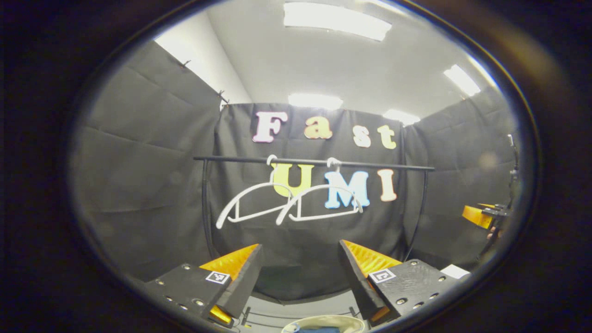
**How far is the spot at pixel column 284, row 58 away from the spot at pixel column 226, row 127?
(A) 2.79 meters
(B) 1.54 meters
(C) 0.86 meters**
B

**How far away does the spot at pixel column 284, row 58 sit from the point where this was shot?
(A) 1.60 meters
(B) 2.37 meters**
A

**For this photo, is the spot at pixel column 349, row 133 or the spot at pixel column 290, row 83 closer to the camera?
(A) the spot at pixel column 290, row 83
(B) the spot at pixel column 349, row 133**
B

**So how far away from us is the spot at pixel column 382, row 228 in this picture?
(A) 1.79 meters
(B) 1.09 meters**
B

